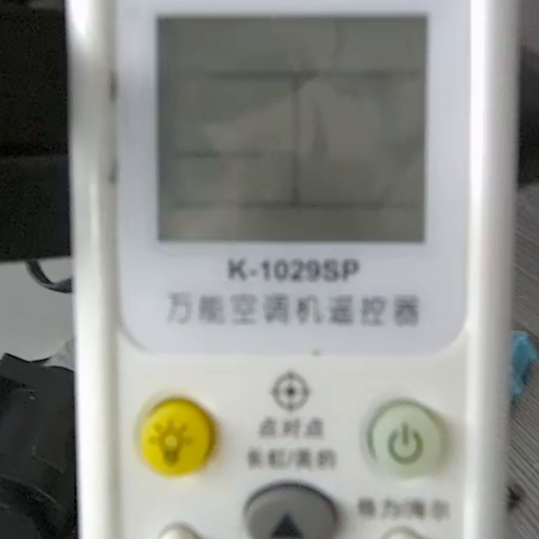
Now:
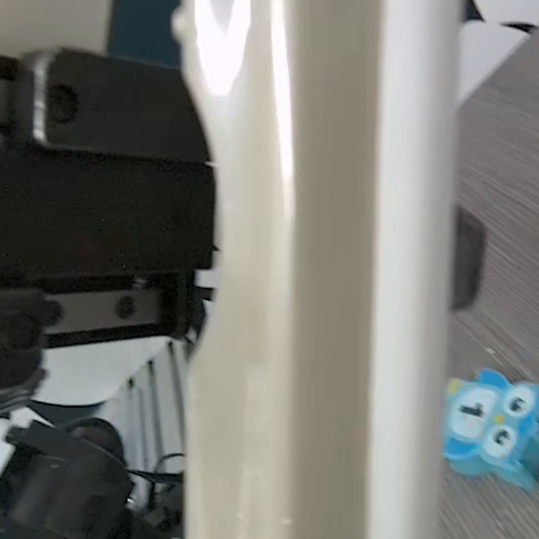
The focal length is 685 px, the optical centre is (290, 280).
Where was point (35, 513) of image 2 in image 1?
[16, 442]
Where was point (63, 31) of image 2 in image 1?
moved
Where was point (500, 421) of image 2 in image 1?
hidden
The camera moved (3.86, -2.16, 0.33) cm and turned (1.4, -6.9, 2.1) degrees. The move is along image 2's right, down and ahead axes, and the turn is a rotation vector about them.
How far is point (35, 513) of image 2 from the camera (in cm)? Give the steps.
In image 1: (16, 442)
Lens distortion: small, but non-square pixels can throw off triangulation
Estimated depth ≈ 37.9 cm
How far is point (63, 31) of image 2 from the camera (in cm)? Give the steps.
In image 1: it moved, so can't triangulate
Estimated depth ≈ 15.3 cm
